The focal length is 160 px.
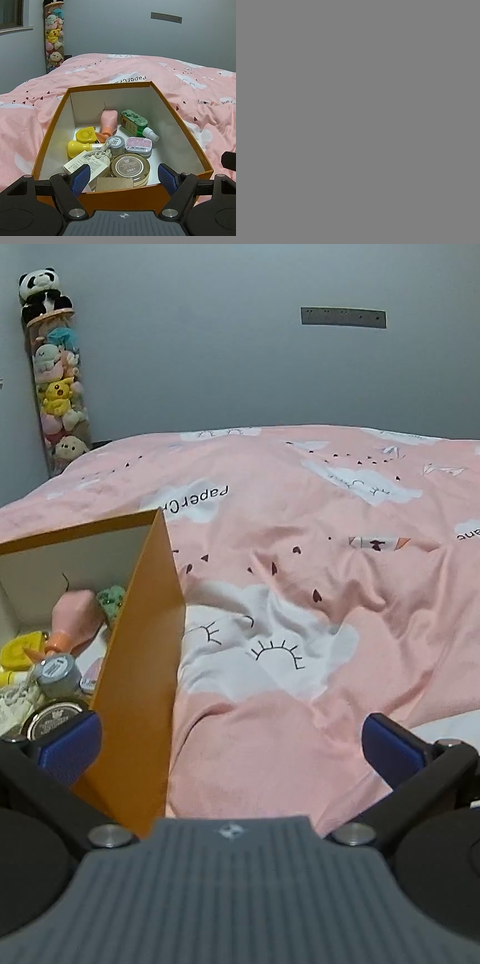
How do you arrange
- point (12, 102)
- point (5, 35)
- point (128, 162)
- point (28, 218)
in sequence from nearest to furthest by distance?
point (28, 218), point (128, 162), point (12, 102), point (5, 35)

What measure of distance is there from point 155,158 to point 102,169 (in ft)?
0.38

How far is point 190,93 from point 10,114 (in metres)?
0.63

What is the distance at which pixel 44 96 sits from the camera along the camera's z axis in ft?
1.75

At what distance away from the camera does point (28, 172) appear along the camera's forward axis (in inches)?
8.32

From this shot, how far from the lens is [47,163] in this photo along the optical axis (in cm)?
19.9

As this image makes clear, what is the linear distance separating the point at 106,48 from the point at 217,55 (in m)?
1.56

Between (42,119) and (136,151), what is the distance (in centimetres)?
26.2

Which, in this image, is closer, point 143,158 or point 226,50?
point 143,158

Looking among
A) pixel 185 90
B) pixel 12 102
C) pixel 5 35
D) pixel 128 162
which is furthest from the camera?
pixel 5 35

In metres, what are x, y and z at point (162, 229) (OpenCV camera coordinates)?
(0.016, 0.041, 0.047)

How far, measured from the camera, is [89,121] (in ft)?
1.37

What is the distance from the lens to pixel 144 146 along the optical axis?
318 mm

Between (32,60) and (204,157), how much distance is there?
197.5 centimetres

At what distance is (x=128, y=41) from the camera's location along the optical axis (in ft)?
6.23

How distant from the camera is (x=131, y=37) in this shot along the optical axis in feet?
6.11

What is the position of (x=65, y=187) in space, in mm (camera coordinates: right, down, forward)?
(-31, 39, 81)

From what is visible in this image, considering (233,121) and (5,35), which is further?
(5,35)

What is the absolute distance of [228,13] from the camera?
1.45 meters

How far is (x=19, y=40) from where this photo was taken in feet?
4.20

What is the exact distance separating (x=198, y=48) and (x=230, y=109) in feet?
6.08

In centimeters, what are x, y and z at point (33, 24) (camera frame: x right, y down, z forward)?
(-101.5, -113.9, 146.9)
